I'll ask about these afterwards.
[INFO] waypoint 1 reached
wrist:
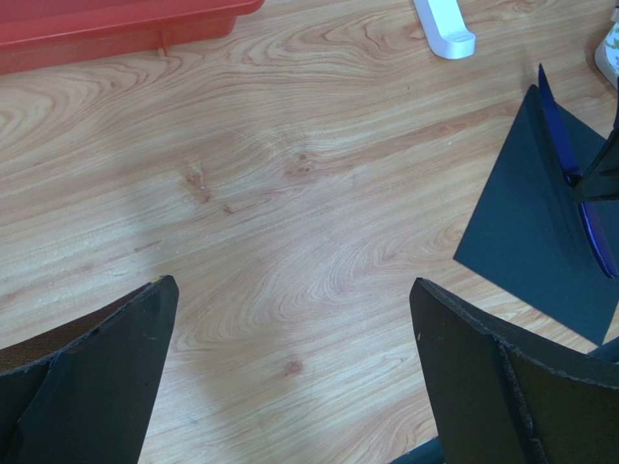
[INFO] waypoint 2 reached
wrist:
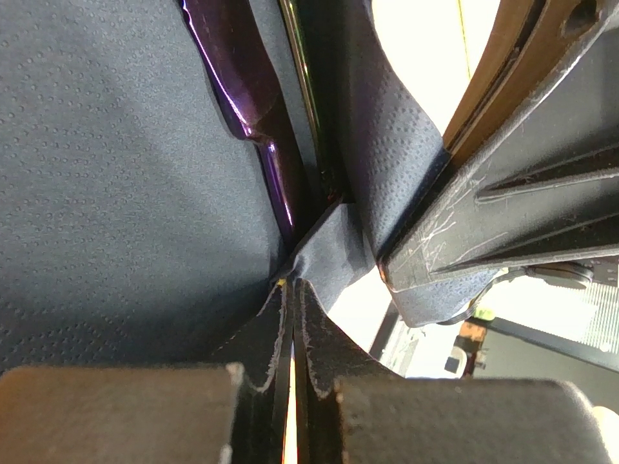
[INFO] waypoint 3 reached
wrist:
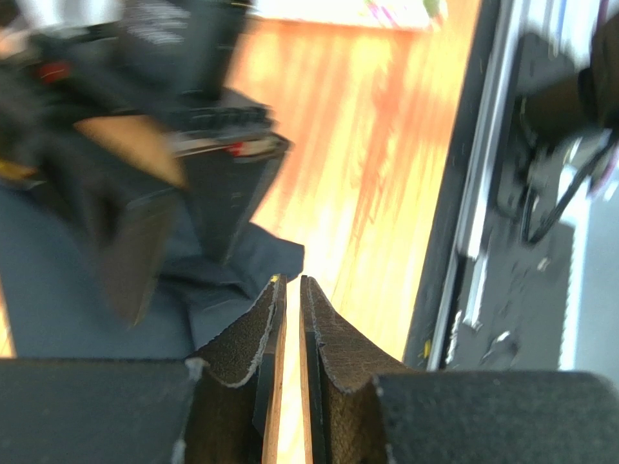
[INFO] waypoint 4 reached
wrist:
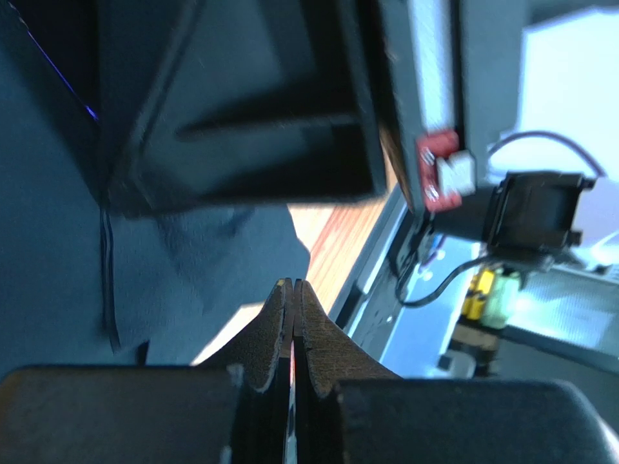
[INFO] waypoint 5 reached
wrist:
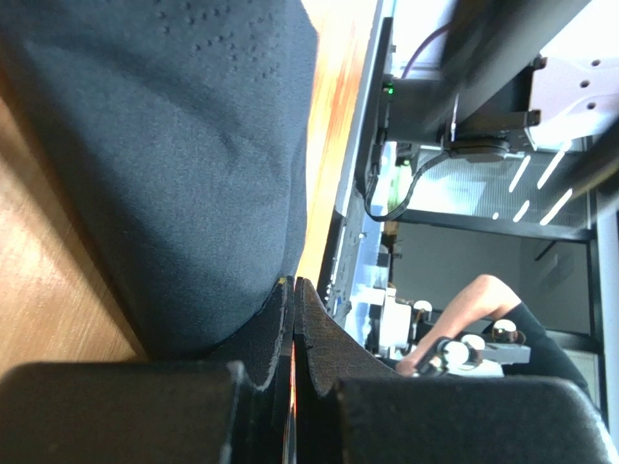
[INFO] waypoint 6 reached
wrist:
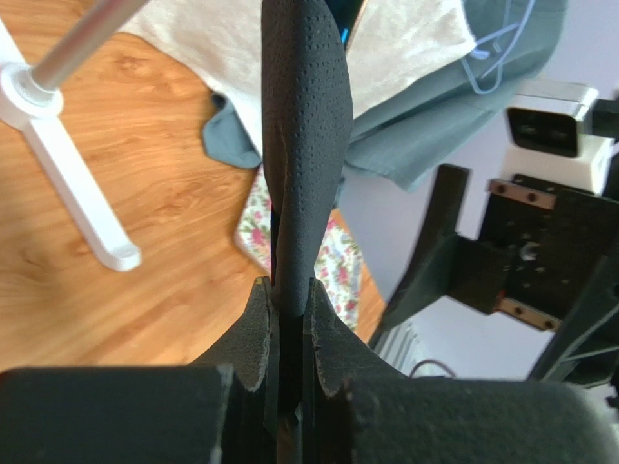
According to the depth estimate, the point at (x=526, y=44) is six hundred ten millimetres from the camera.
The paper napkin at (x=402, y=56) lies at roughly five hundred sixty-four millimetres from the camera.
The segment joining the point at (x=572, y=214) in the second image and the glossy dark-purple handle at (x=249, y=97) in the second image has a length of ninety-eight millimetres.
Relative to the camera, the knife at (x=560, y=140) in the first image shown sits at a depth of four hundred twenty-four millimetres.
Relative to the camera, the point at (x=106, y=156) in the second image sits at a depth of seventy-seven millimetres.
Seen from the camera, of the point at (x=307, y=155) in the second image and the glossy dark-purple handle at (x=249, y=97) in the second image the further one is the point at (x=307, y=155) in the second image.
